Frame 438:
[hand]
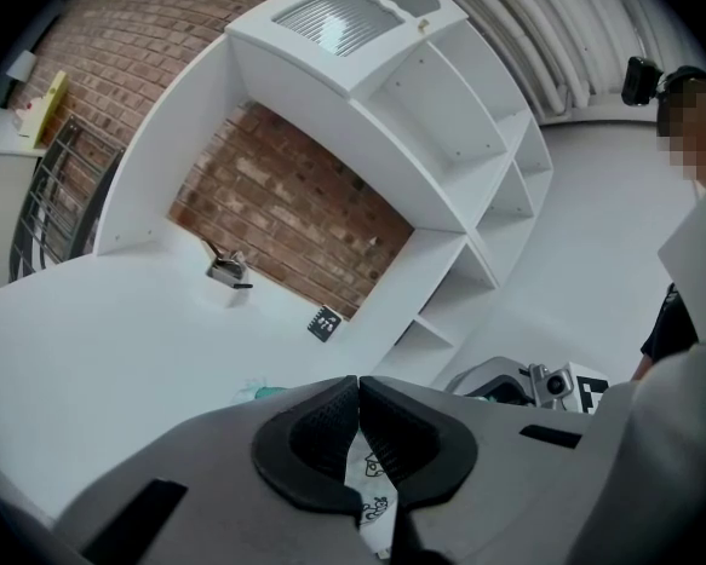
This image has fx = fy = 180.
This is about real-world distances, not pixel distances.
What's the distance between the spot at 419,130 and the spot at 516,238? 0.536 metres
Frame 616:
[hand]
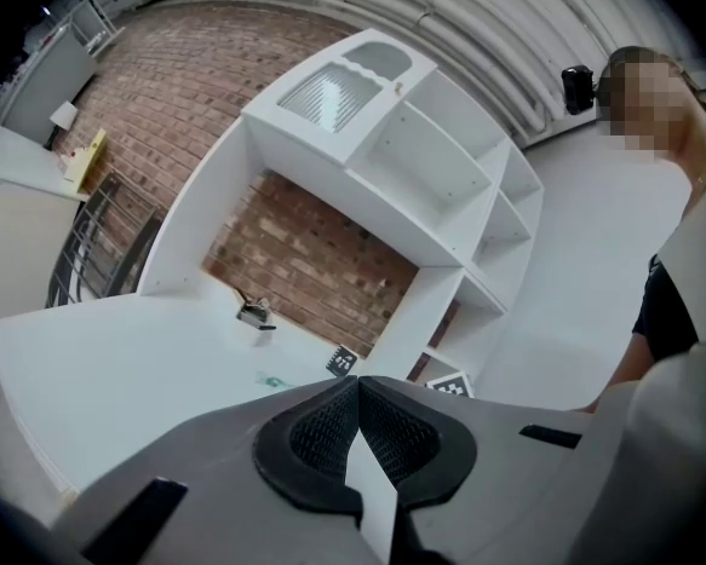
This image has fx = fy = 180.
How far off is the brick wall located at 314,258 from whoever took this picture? 0.682 metres
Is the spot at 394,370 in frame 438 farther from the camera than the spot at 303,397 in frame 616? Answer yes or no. yes
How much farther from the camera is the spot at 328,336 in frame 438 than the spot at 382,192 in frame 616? 0.178 metres
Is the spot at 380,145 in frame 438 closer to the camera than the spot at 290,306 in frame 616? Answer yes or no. yes
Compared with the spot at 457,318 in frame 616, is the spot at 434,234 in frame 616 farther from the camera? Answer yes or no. no
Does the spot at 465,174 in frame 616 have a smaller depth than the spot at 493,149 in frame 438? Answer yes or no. no
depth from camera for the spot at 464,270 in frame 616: 0.467 metres
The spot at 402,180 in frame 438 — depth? 0.407 metres
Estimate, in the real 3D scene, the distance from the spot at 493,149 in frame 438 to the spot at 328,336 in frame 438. 0.807 metres
